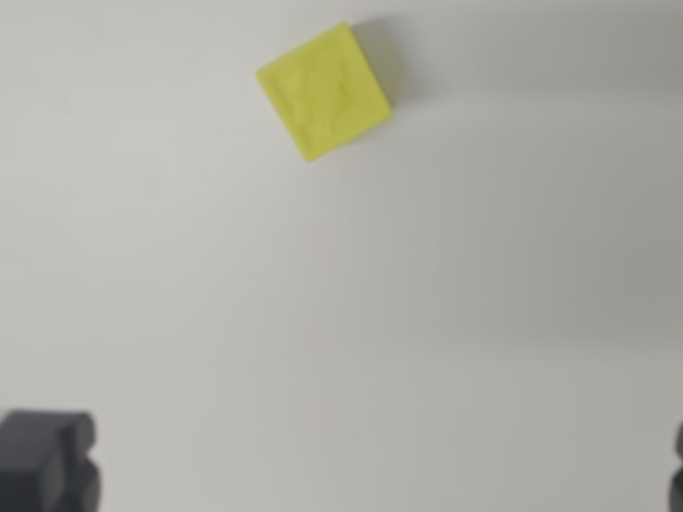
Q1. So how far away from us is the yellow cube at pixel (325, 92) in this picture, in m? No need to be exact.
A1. Approximately 0.38 metres.

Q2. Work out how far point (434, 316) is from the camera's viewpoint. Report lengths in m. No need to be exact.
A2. Approximately 0.46 metres.

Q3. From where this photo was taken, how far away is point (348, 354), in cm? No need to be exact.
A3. Approximately 47 centimetres.

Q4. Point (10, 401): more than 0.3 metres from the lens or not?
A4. Yes.

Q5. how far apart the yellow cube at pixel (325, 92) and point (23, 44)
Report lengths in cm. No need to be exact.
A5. Approximately 19 centimetres.

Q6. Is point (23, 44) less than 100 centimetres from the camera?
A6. Yes.

